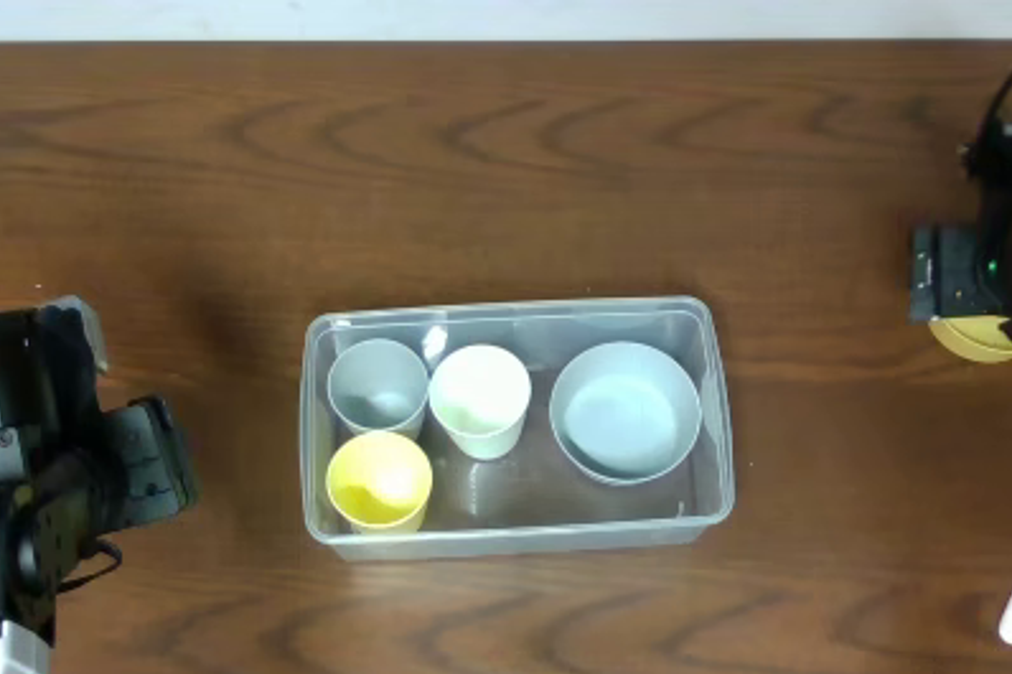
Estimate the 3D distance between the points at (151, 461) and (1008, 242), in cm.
55.7
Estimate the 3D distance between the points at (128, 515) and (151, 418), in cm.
5.6
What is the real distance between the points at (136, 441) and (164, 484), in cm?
2.8
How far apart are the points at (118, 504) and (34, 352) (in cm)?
11.6
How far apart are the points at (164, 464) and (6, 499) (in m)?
0.17
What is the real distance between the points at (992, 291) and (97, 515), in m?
0.59
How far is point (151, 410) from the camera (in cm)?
63.0
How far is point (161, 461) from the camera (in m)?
0.63
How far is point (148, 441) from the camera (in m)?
0.63
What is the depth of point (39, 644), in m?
0.48
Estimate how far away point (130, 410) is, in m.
0.63
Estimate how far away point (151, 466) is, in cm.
63.4
